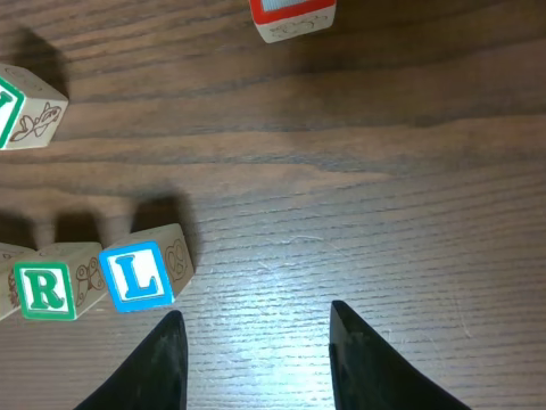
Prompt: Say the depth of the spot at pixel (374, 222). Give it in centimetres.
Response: 17.6 cm

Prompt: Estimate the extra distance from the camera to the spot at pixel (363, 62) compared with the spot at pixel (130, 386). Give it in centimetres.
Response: 10.2 cm

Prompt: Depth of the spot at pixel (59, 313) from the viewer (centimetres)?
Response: 17.0 cm

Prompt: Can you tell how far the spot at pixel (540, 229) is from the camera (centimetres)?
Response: 16.9 cm

